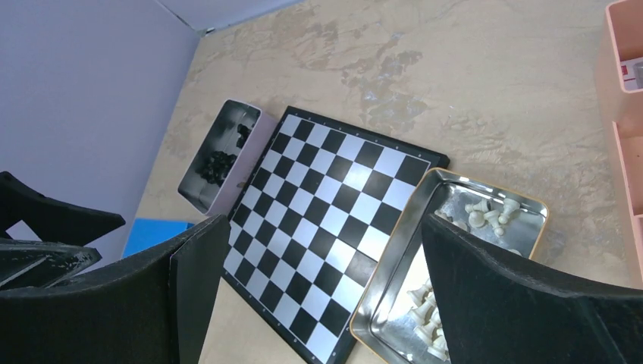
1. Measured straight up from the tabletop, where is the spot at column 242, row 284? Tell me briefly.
It's 0.016 metres up.
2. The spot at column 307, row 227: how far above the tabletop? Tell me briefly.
Its height is 0.017 metres.
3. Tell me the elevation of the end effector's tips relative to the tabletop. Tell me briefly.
The drop is 0.241 metres.
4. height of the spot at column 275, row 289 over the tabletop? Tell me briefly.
Its height is 0.017 metres.
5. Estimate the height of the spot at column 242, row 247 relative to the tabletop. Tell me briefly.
It's 0.016 metres up.
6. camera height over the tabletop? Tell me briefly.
The camera is at 0.363 metres.
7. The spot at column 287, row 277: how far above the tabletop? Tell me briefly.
It's 0.017 metres up.
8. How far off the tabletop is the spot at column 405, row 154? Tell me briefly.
Its height is 0.017 metres.
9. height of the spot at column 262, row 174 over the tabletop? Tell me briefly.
Its height is 0.017 metres.
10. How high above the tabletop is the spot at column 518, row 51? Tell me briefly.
Its height is 0.000 metres.
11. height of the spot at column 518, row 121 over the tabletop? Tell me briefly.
It's 0.000 metres up.
